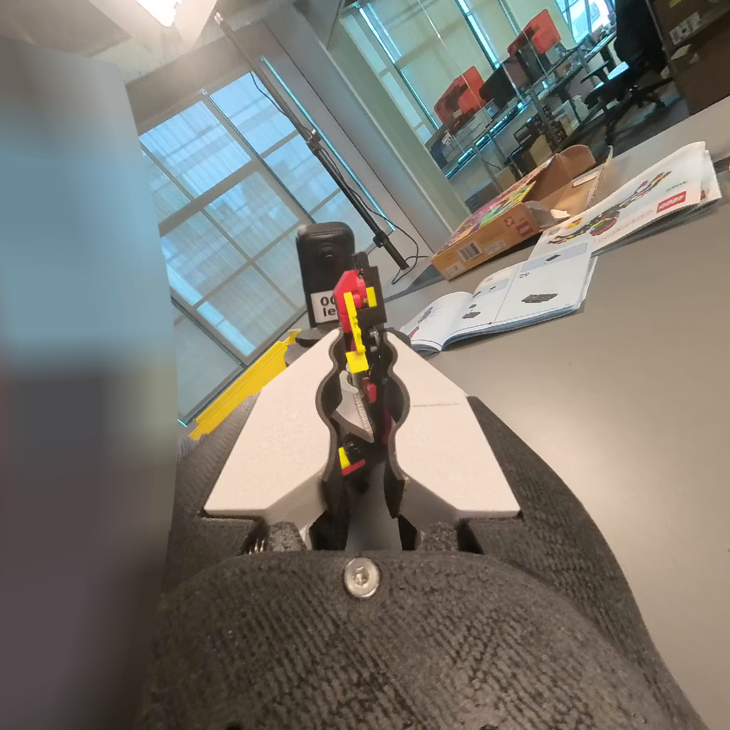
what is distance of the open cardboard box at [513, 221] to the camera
Approximately 37 cm
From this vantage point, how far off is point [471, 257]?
Approximately 44 cm
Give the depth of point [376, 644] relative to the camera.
Approximately 4 cm
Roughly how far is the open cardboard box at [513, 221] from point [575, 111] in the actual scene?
Approximately 513 cm
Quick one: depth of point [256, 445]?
Approximately 8 cm
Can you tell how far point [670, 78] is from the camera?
Approximately 268 cm
